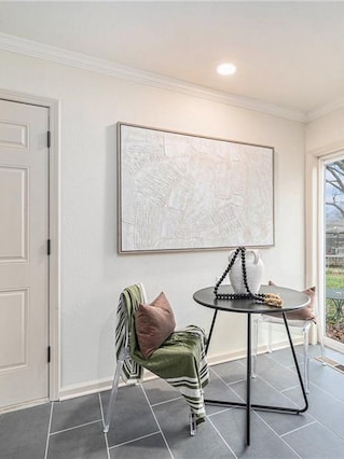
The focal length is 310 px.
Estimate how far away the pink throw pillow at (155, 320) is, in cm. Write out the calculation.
Edges: (163, 292), (145, 357)
Real size ≈ 40.0 cm
Apparent size = √((163 - 145)² + (357 - 292)²) = 67 px
Distance from the camera = focal length × real size / apparent size = 310 × 40.0 / 67 = 185.1 cm
